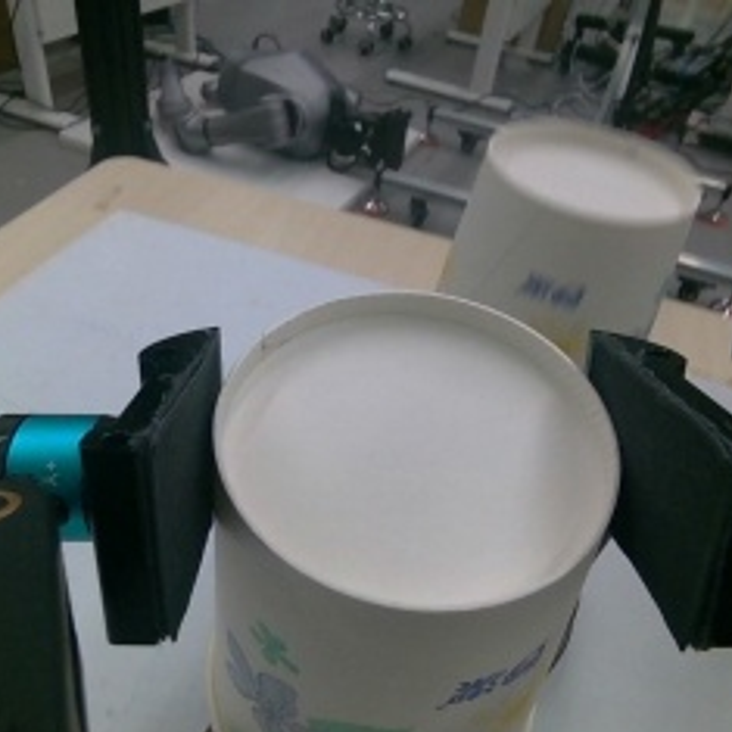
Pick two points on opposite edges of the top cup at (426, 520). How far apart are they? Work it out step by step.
Physical size ≈ 4.7 cm
Opposite edges: (216, 520), (608, 520)
Apparent size = 608 - 216 = 392 px
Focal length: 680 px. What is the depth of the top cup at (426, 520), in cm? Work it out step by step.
Depth = focal length · physical size / apparent size = 680 · 4.7 / 392 = 8.2 cm
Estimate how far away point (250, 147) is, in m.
1.914
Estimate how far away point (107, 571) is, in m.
0.075
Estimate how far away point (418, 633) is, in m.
0.071
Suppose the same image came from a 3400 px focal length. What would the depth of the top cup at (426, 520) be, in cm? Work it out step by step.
Depth = focal length · physical size / apparent size = 3400 · 4.7 / 392 = 40.8 cm
